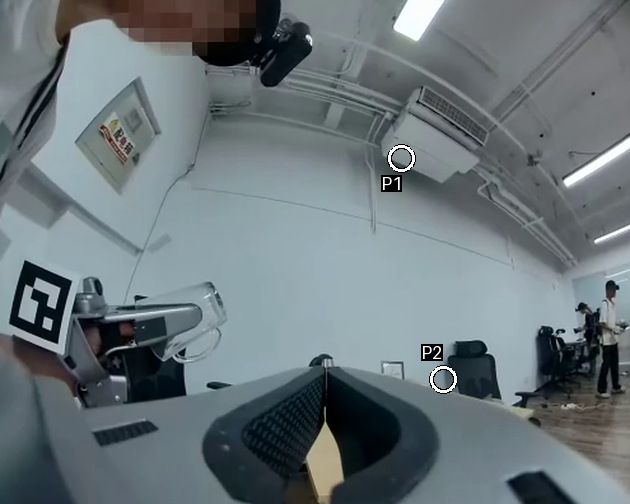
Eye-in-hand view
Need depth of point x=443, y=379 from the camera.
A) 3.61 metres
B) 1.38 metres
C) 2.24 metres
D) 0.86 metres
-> B
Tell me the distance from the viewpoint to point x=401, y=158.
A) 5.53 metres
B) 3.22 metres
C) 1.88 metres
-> C
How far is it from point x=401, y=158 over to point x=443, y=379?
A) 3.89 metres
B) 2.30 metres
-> B
